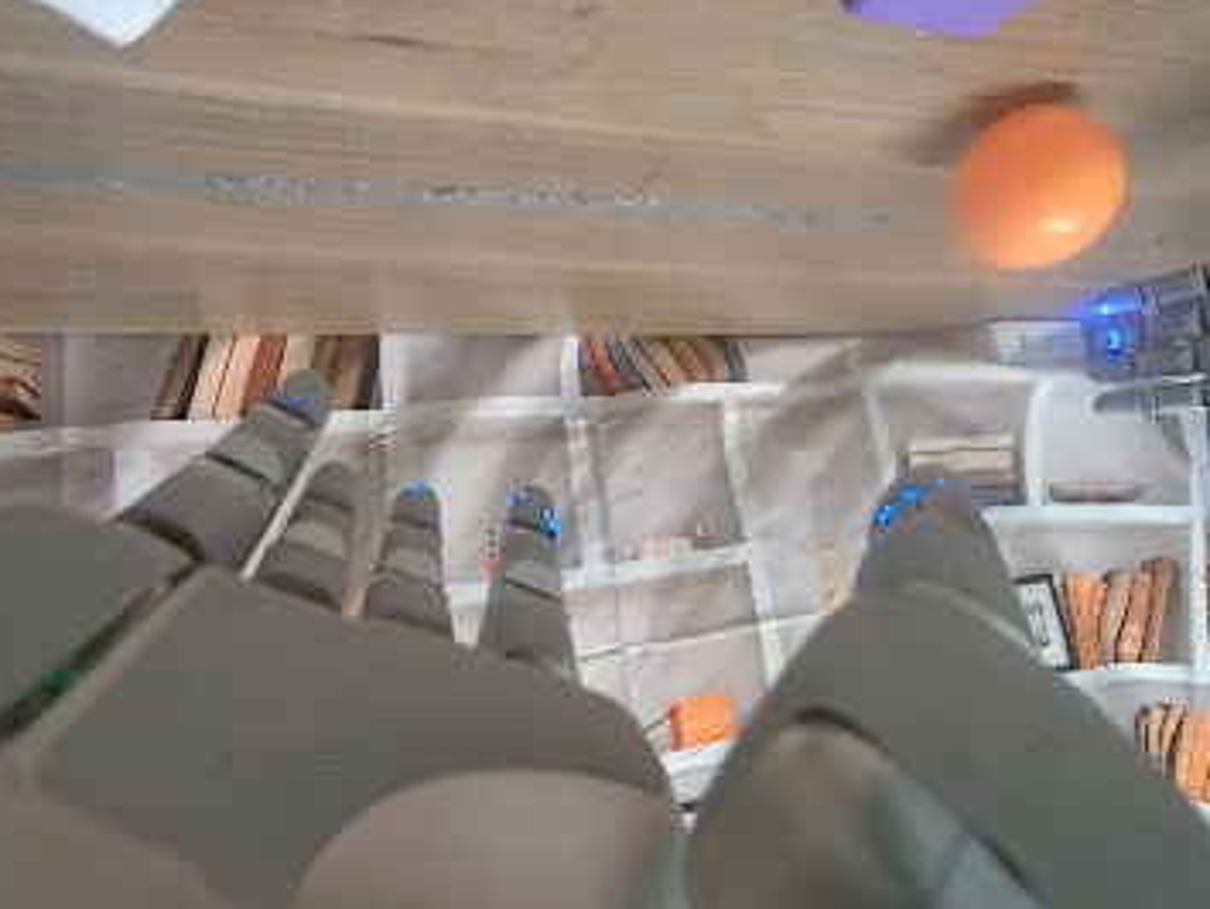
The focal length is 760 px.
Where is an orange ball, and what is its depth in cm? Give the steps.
Pixel: (1040, 175)
Edge pixels: (981, 132), (1090, 241)
Size in the image = √((1090 − 981)² + (241 − 132)²) = 154 px
True size ≈ 7.0 cm
Distance = focal length × true size ÷ size in the image = 760 × 7.0 ÷ 154 = 34.5 cm
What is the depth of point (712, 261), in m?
0.558
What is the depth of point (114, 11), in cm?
26.0
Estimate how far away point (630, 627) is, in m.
0.682
